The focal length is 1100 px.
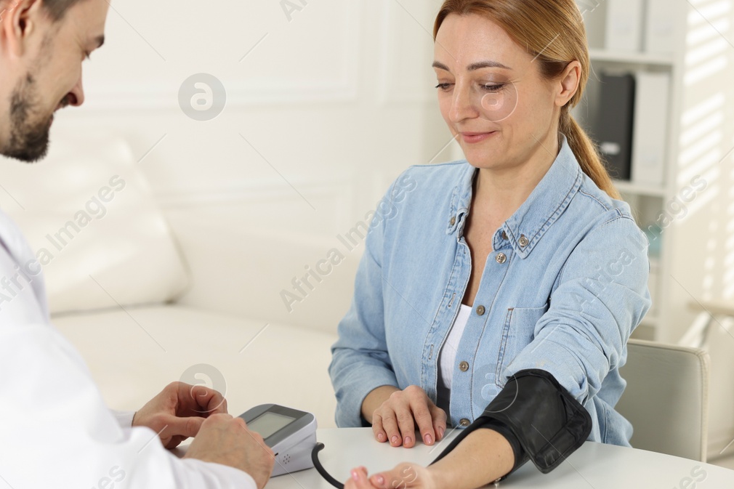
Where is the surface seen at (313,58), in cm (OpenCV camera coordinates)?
(-20, -69, 408)

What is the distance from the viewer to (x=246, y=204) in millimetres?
3911

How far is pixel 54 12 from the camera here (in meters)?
1.13

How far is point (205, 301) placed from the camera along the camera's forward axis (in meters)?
3.32

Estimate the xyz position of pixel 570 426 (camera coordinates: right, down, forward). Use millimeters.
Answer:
(260, 233, 1413)

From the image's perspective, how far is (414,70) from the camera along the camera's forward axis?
446 cm

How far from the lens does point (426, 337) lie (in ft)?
5.75

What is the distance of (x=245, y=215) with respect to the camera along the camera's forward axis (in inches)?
154

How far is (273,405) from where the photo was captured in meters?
1.46

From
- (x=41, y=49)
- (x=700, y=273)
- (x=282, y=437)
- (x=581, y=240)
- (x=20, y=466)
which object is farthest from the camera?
(x=700, y=273)

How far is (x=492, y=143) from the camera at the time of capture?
1735 millimetres

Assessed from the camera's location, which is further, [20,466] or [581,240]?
[581,240]

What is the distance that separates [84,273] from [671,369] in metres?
1.79

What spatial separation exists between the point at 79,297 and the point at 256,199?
103 centimetres

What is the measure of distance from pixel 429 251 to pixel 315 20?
2.42 m

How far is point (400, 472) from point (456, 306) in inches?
21.5

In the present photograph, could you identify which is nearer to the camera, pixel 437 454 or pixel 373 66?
pixel 437 454

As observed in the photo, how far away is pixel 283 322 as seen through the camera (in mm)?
3147

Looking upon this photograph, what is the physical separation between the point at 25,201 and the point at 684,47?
7.11ft

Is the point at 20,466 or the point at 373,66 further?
the point at 373,66

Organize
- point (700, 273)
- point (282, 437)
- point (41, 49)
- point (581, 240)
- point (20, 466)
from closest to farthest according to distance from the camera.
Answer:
point (20, 466) < point (41, 49) < point (282, 437) < point (581, 240) < point (700, 273)

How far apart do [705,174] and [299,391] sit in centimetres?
183

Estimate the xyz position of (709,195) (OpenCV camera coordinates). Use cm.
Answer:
(119, -17, 385)
